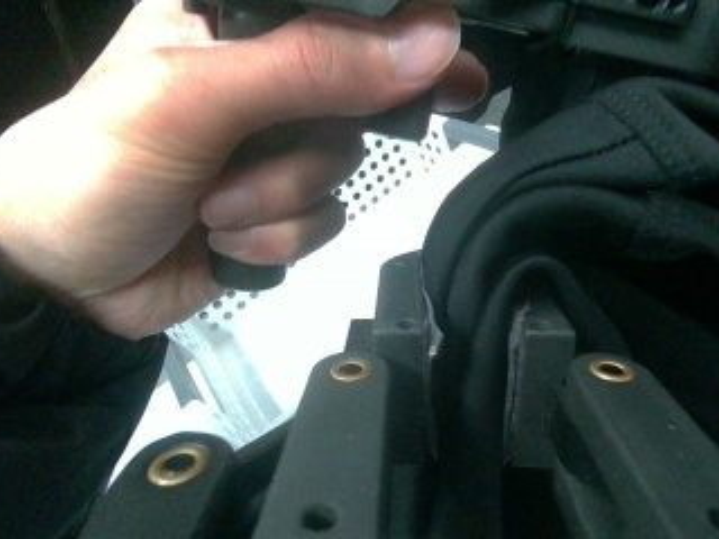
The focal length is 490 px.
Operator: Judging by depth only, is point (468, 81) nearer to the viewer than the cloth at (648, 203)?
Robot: No
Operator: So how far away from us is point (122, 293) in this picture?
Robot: Estimated at 13.9 centimeters.
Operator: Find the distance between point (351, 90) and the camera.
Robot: It's roughly 10.6 centimeters from the lens.
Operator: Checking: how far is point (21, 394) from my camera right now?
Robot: Roughly 13.9 centimeters.
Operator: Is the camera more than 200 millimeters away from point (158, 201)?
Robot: No
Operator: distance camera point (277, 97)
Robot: Somewhere near 10.5 centimeters.
